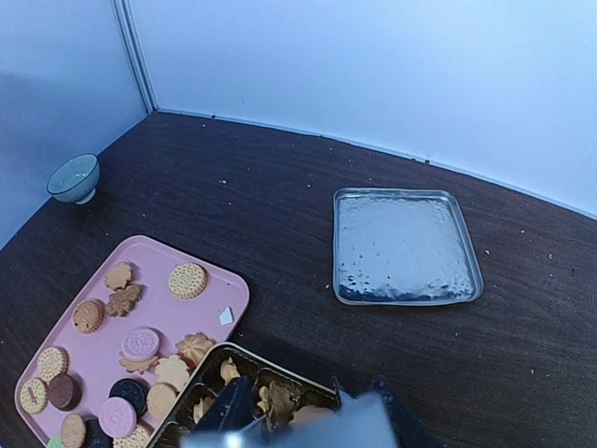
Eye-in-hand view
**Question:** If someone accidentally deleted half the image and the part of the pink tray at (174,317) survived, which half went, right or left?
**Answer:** Right

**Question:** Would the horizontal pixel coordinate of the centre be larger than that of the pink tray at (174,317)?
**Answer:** Yes

